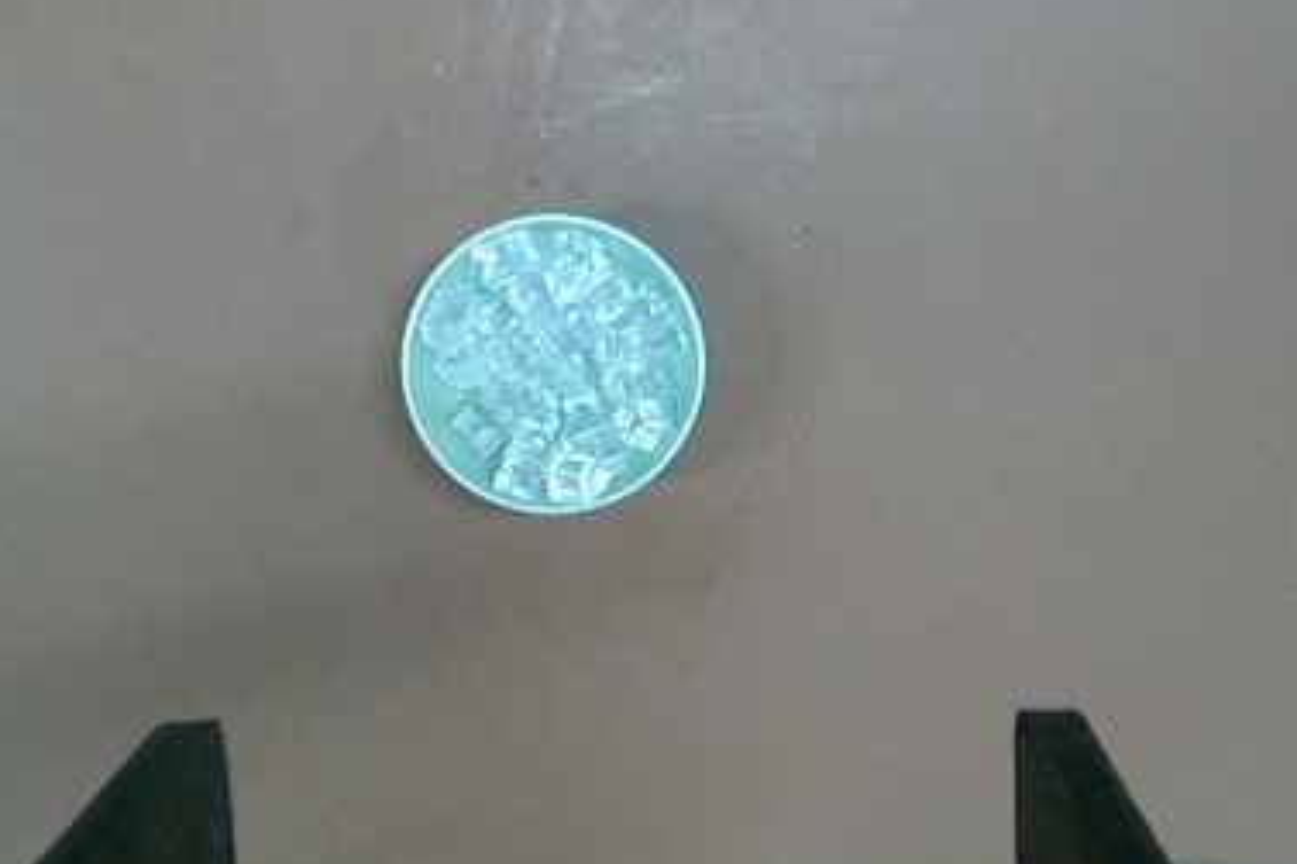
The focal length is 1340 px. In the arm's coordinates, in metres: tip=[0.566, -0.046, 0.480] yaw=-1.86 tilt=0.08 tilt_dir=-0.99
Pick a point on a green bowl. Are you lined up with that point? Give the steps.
Green bowl: at (617, 349)
Going straight down, the gripper lands at: (630, 333)
Offset right in the picture: about -0.006 m
Offset up in the picture: about -0.008 m
Picture right, in the arm's axes = (cos(yaw), sin(yaw)) = (cos(-1.86), sin(-1.86)) = (-0.285, -0.958)
Picture up, in the arm's axes = (-sin(yaw), cos(yaw)) = (0.958, -0.285)
Move = offset right * picture right + offset up * picture up = -0.006 * (-0.285, -0.958) + (-0.008) * (0.958, -0.285) = (-0.006, 0.008) m
Target = tip + move = (0.566, -0.046) + (-0.006, 0.008) = (0.560, -0.038) m
Distance to move = sqrt((-0.006)^2 + 0.008^2) = 0.010 m
Lined up (within 0.02 m)? 0.010 < 0.02, so yes
